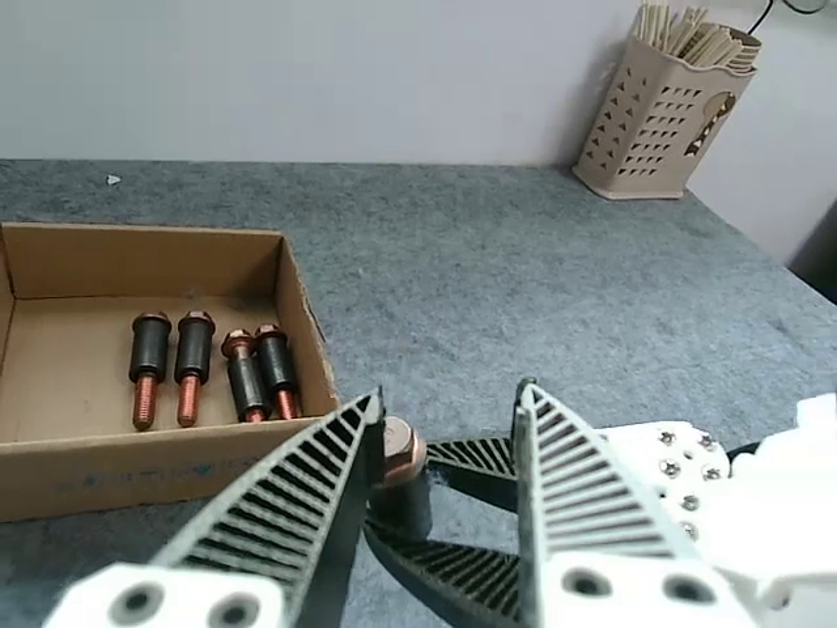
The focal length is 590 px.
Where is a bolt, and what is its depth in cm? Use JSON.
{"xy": [399, 452], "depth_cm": 15.4}
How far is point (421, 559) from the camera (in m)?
0.158
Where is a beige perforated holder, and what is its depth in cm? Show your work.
Pixel: (661, 111)
Endpoints: (629, 198), (688, 64)
Size in pixels = sqrt((688 - 629)**2 + (198 - 64)**2) = 146 px
Real size ~ 15.0 cm
Distance = focal length * real size / size in pixels = 590 * 15.0 / 146 = 60.6 cm
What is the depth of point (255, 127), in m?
0.508
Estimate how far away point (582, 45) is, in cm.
60.7
